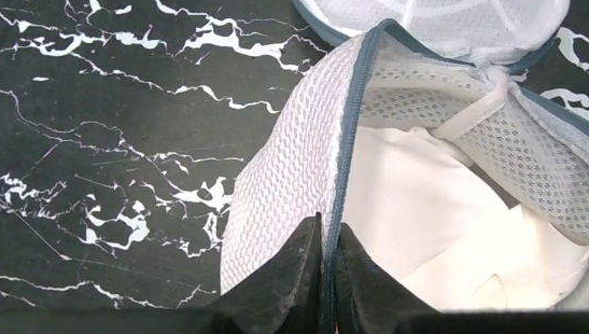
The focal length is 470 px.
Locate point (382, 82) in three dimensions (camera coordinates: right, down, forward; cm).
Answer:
(3.6, -3.4, 18.7)

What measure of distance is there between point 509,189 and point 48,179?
267 mm

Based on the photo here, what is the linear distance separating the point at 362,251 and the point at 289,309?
1.52 inches

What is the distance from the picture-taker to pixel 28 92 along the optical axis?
12.21 inches

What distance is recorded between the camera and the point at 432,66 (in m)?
0.181

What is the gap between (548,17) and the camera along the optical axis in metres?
0.223

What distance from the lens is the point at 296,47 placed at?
295mm

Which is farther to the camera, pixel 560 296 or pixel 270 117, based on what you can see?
pixel 270 117

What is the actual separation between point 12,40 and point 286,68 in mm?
181

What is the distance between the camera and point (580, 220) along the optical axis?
0.185 metres

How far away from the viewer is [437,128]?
0.701 ft

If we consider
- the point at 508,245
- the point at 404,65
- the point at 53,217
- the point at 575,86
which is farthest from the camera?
the point at 53,217

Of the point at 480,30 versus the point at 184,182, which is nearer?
the point at 480,30

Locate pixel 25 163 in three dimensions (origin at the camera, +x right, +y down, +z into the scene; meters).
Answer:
(-0.167, -0.002, 0.303)

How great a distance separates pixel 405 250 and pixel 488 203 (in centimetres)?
4.7

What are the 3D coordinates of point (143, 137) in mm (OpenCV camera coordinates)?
(-93, -18, 297)

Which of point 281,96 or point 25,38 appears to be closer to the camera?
point 281,96

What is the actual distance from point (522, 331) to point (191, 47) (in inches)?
11.69

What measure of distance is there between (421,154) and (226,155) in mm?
123

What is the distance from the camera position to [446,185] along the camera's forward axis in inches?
8.64

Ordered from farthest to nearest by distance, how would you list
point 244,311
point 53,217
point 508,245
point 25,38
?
point 25,38 > point 53,217 > point 508,245 > point 244,311

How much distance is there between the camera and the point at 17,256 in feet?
0.965

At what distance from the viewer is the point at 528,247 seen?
0.683 feet
